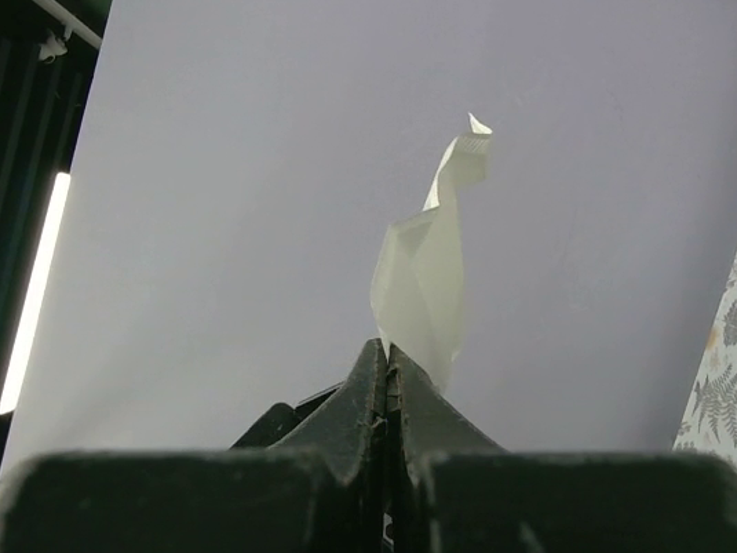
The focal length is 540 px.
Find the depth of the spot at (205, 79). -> roughly 78.2 cm
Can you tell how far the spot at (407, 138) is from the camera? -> roughly 77.4 cm
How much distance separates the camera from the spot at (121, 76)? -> roughly 78.7 cm
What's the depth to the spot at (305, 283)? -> roughly 78.6 cm
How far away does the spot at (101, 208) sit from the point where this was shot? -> roughly 79.4 cm
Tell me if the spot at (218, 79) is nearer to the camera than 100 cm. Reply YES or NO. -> YES
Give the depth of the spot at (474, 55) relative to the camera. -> roughly 76.7 cm
